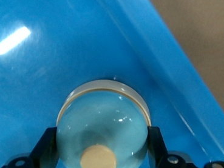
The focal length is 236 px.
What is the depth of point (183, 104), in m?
0.134
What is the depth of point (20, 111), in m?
0.172
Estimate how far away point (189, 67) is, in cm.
12.3
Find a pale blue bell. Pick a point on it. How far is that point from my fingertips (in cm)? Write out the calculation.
Where the fingertips would meet: at (102, 137), depth ≈ 16.4 cm
Pale blue bell: at (102, 134), depth ≈ 13.2 cm
Ahead = object depth − fingertip depth = 13.2 − 16.4 = -3.2 cm
Right of the fingertips ≈ 0.2 cm
Down from the fingertips ≈ -1.3 cm
Straight-line distance = √(ahead² + right² + down²) = √((-3.2)² + 0.2² + (-1.3)²) = 3.5 cm
